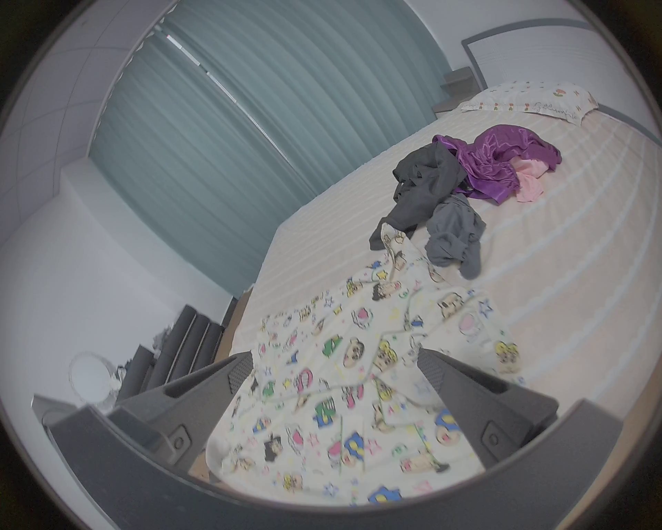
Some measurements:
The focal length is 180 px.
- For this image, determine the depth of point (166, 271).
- That's 1.54 m.
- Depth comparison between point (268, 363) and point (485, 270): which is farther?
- My answer is point (268, 363).
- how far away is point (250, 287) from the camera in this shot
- I'd say 2.14 m.
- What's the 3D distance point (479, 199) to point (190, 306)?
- 2.40 m
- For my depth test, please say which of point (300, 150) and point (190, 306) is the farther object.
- I think point (190, 306).
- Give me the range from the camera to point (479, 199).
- That's 0.32 m.
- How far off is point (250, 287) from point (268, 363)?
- It comes to 1.94 m.
